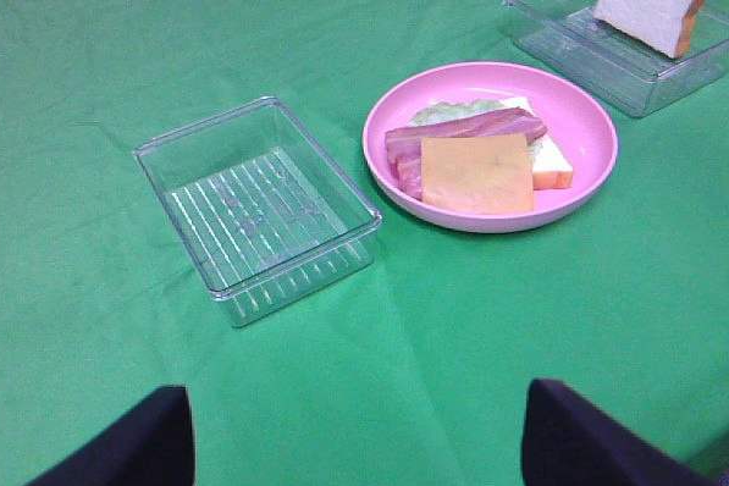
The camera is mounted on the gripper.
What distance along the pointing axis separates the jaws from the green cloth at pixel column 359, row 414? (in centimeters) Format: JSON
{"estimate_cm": 22.7}
